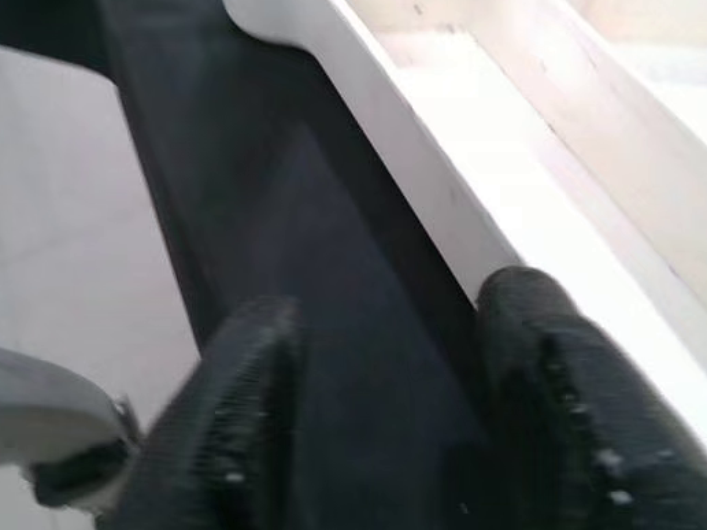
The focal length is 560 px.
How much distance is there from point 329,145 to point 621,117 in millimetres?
92

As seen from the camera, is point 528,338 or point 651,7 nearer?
point 528,338

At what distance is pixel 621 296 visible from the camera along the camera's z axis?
163 millimetres

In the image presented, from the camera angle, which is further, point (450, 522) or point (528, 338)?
point (450, 522)

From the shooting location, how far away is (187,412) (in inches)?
2.61

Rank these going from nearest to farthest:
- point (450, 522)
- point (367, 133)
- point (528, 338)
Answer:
point (528, 338) < point (450, 522) < point (367, 133)

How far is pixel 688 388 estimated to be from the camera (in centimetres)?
14.9

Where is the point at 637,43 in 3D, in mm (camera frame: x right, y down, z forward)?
(112, -88, 215)

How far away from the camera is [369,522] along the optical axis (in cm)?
12.6

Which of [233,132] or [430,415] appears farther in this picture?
[233,132]

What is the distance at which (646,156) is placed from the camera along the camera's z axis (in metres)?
0.161

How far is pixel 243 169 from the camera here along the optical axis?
190 mm

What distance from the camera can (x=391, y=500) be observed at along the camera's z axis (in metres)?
0.129

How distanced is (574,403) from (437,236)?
0.098 metres

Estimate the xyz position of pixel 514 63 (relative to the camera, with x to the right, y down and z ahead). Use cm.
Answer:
(6.0, -7.5, 20.3)

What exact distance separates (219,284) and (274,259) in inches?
0.71

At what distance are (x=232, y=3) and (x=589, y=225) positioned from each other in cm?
16.0

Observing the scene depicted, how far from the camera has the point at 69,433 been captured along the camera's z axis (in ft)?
1.440

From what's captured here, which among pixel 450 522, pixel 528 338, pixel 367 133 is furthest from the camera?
pixel 367 133

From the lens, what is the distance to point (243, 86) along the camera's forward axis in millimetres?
210

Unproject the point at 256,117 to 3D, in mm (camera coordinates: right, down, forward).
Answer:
(-35, -54, 201)

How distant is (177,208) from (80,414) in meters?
0.327
